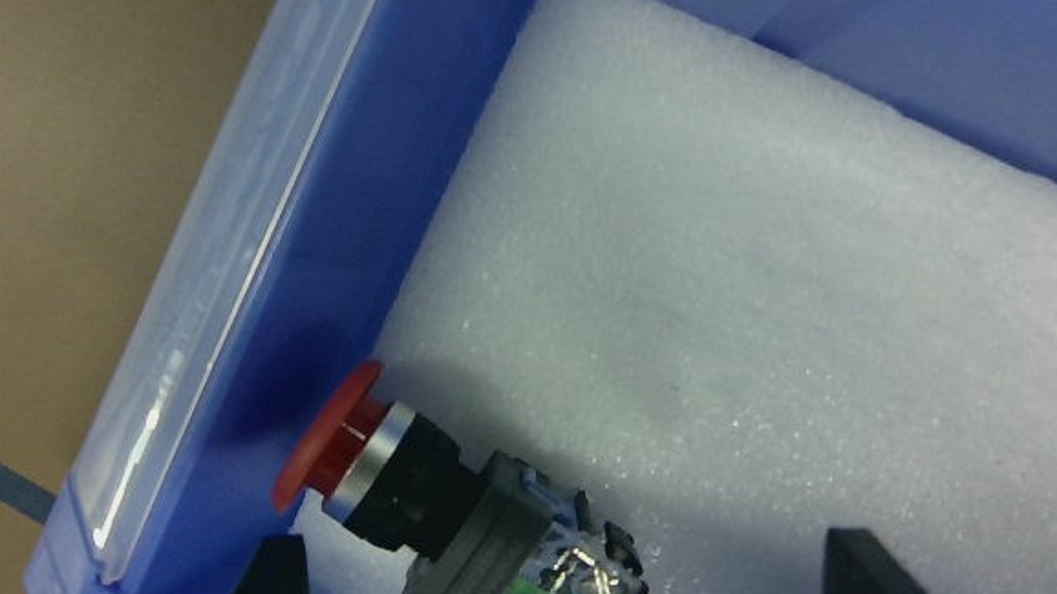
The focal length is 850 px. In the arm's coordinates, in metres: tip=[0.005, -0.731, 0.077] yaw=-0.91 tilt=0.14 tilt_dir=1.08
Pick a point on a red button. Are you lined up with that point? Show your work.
Red button: at (450, 530)
Where the gripper would land: (558, 519)
Offset right in the picture ≈ -0.023 m
Offset up in the picture ≈ -0.002 m
Picture right, in the arm's axes = (cos(yaw), sin(yaw)) = (cos(-0.91), sin(-0.91)) = (0.614, -0.790)
Picture up, in the arm's axes = (-sin(yaw), cos(yaw)) = (0.790, 0.614)
Move = offset right × picture right + offset up × picture up = -0.023 × (0.614, -0.790) + (-0.002) × (0.790, 0.614) = (-0.016, 0.017) m
Target = tip + move = (0.005, -0.731) + (-0.016, 0.017) = (-0.011, -0.714) m
Distance to move = √((-0.016)² + 0.017²) = 0.023 m
Lined up (within 0.02 m)? 0.023 ≥ 0.02, so no
